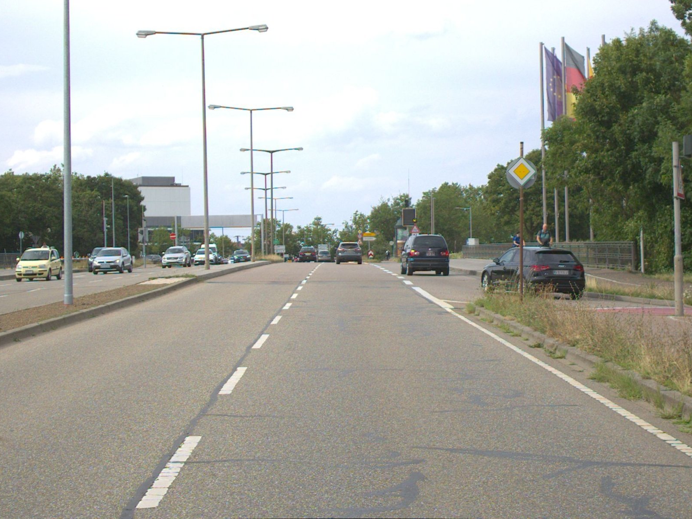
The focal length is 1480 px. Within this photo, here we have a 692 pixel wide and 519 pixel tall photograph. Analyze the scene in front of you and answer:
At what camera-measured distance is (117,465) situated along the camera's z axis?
1003 centimetres

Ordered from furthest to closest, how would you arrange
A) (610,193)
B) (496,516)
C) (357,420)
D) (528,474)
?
1. (610,193)
2. (357,420)
3. (528,474)
4. (496,516)

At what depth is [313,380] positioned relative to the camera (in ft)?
51.9

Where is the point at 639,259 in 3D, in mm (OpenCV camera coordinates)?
(10524, 9, 53175)

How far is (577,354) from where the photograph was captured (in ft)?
60.5

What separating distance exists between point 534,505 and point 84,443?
3788mm

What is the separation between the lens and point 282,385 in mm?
15220

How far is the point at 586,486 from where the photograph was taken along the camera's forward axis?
9318 mm

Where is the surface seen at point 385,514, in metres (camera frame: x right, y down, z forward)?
(0.22, 1.43, 8.35)

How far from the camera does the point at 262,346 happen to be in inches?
809

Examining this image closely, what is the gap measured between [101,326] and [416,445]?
14603mm

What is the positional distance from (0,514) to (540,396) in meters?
7.22

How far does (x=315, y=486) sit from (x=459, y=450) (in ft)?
6.36

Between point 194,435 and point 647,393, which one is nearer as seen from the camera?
point 194,435

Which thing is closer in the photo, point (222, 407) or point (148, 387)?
point (222, 407)

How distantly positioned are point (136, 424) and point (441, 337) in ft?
34.9

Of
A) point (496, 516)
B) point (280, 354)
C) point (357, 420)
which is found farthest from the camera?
point (280, 354)

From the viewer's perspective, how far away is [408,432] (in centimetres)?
1169

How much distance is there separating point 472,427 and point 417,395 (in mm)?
2259

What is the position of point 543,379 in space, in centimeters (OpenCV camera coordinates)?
(213, 129, 1599)

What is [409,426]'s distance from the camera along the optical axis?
12100 mm

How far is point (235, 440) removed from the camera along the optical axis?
11166mm
